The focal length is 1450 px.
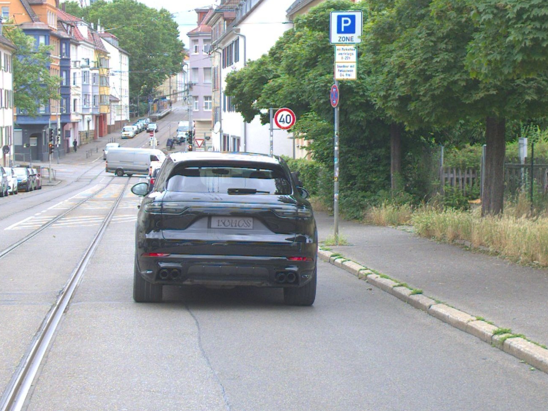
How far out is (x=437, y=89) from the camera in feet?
72.4

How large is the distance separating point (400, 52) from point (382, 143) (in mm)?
11885

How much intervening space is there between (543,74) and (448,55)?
178 inches

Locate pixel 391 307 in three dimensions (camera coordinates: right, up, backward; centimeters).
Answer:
(133, -115, -1653)

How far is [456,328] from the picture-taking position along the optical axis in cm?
1443

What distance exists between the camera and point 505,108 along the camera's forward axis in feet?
71.7

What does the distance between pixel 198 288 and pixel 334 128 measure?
21.6 metres

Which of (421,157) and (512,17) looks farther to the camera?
(421,157)

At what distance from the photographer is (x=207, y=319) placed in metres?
14.5

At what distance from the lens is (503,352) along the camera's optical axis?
1257 cm

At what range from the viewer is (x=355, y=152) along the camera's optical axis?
35.6 m

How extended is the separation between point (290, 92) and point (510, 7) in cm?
2489

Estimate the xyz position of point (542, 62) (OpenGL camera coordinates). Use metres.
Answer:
(2.91, 1.54, -15.82)

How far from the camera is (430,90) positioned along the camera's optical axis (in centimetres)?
2240

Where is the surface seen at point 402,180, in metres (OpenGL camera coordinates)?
(3.04, 0.60, -34.48)

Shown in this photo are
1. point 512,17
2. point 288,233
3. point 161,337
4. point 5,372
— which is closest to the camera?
point 5,372

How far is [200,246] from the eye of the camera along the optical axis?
14.6m

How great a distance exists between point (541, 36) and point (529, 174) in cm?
1317

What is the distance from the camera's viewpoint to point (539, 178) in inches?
1114

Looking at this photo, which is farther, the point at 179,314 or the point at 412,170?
the point at 412,170

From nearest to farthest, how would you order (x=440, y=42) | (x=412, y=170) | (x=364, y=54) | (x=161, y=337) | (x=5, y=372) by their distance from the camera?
(x=5, y=372) < (x=161, y=337) < (x=440, y=42) < (x=364, y=54) < (x=412, y=170)

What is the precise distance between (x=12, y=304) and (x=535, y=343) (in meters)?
6.07

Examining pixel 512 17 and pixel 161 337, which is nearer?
pixel 161 337
